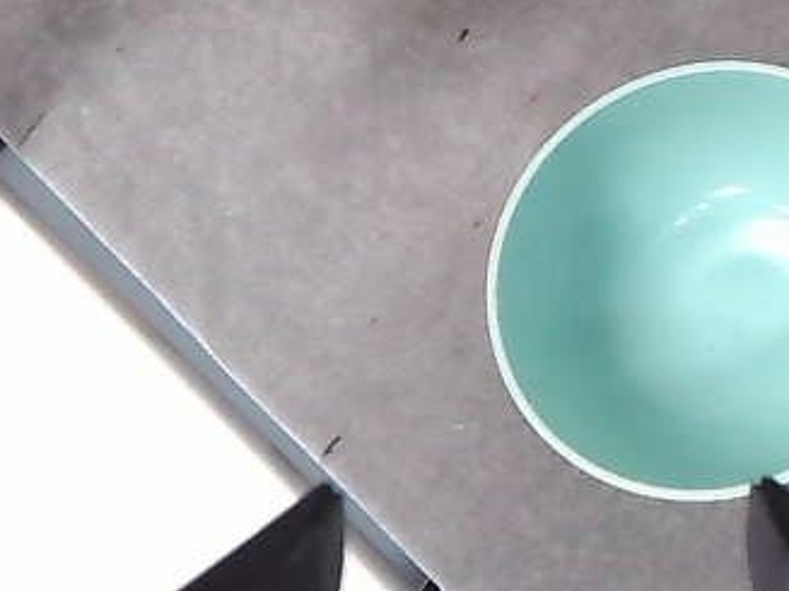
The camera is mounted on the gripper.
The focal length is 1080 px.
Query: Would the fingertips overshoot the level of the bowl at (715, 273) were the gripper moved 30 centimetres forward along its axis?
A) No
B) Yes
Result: B
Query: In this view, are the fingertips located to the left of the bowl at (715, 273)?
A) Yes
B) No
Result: A
